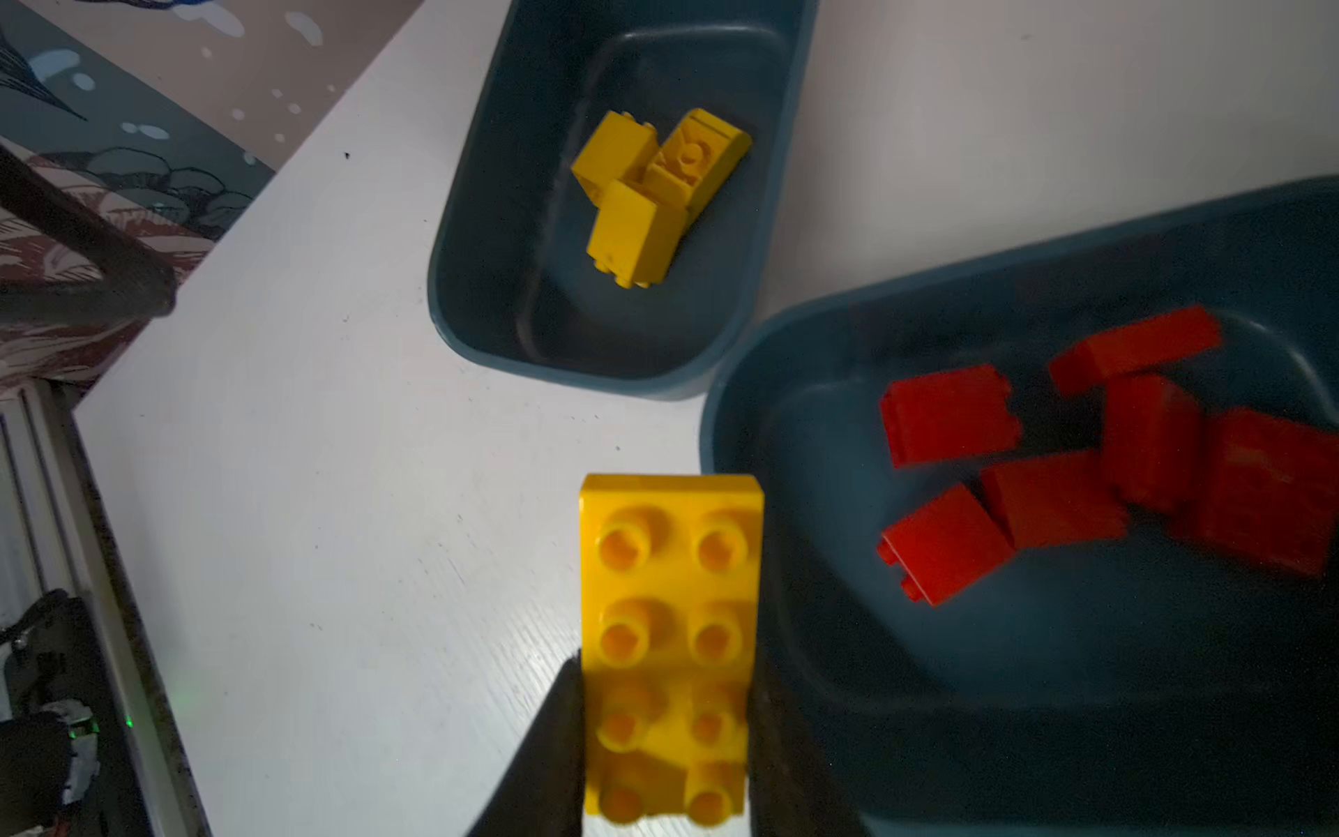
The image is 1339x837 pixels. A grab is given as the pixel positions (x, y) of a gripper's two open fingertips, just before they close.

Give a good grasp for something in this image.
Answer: [[567, 196], [707, 223]]

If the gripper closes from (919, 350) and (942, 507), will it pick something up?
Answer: No

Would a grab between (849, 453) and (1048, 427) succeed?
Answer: Yes

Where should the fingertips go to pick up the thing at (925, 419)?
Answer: [[870, 443], [1012, 404]]

